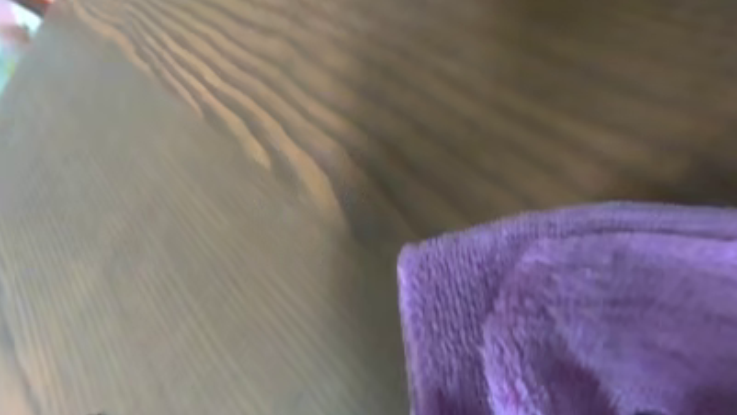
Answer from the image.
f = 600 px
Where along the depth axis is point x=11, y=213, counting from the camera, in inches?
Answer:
It's roughly 18.0 in from the lens.
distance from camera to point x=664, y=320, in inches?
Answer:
Around 4.1 in.
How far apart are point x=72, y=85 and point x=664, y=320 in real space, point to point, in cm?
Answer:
47.2 cm or so.
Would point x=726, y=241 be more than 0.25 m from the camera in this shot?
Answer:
No
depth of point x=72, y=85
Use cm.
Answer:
I'd say 46.6 cm.
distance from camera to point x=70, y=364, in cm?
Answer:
It's roughly 31.7 cm from the lens.
